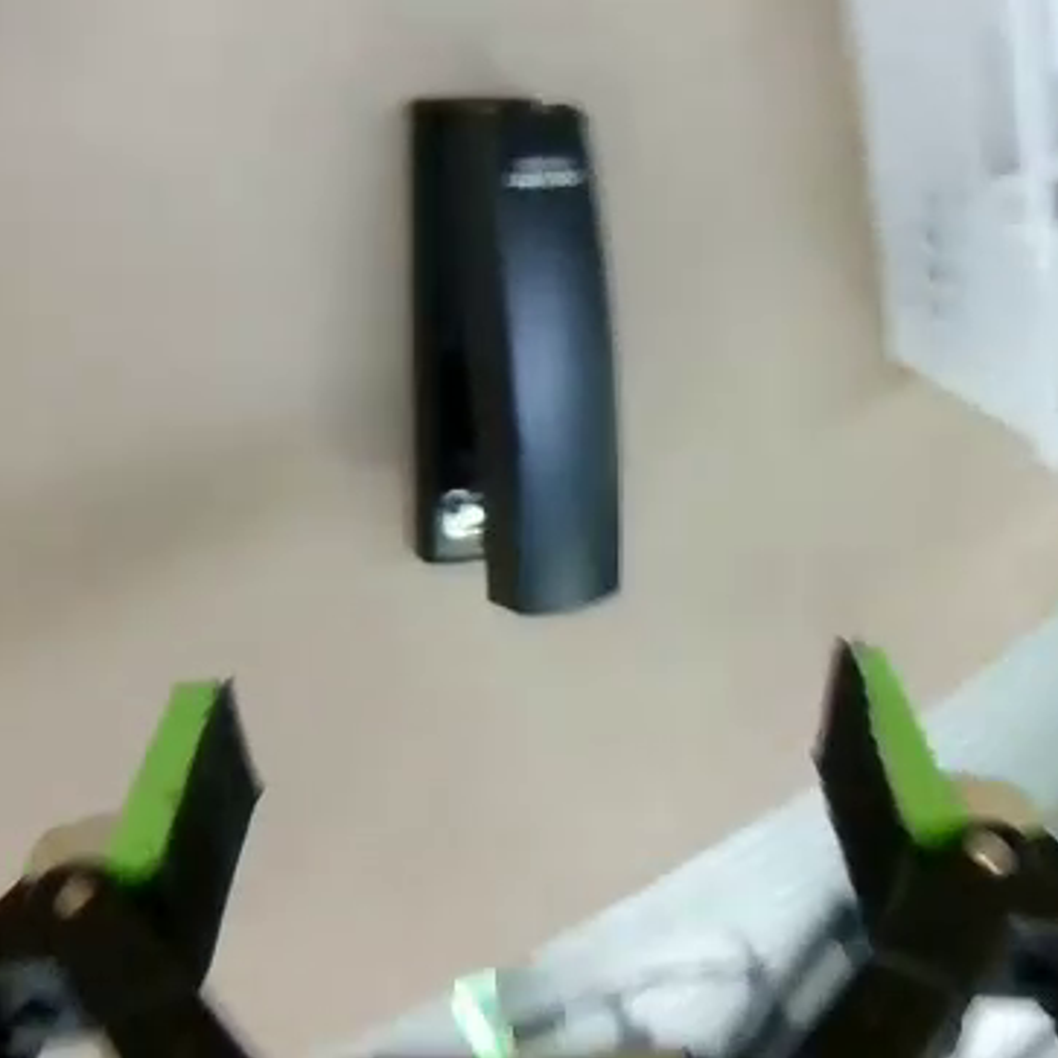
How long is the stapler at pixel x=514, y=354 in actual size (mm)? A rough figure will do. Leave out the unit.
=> 115
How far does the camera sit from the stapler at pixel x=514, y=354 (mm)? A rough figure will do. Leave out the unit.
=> 224
